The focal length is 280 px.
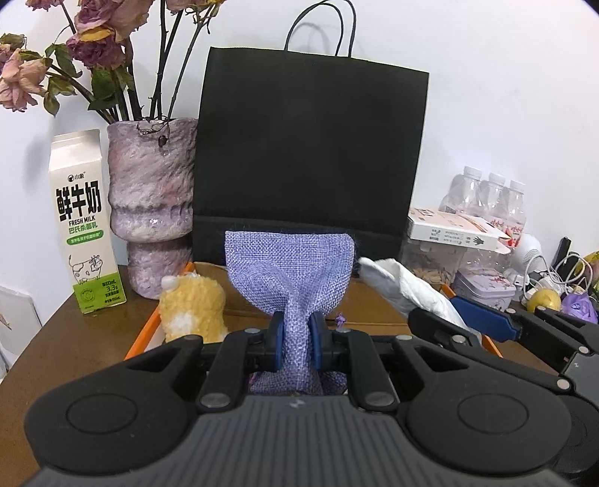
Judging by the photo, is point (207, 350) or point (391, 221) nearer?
point (207, 350)

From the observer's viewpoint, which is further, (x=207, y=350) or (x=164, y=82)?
(x=164, y=82)

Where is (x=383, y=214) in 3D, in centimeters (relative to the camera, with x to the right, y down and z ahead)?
(9.9, -4.0, 31.1)

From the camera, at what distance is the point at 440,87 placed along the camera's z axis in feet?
1.148

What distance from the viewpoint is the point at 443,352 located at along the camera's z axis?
3.13 inches

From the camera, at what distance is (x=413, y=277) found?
161 mm

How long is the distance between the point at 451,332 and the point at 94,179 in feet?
1.202

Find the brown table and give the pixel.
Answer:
(56,337)

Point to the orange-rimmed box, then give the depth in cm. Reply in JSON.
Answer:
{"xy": [148, 332], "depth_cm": 20.3}

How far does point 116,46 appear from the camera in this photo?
0.534 ft

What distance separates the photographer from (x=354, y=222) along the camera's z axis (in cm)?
31.6

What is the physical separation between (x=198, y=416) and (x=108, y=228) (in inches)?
12.69

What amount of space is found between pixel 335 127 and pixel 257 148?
8.7cm

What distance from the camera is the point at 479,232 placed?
300 millimetres

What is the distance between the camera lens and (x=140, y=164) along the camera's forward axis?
0.266 metres

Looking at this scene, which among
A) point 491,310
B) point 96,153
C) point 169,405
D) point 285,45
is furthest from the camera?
point 285,45

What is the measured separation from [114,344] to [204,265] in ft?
0.495

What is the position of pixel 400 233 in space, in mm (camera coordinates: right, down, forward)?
(123, -19, 320)

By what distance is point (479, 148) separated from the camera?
39.0 cm
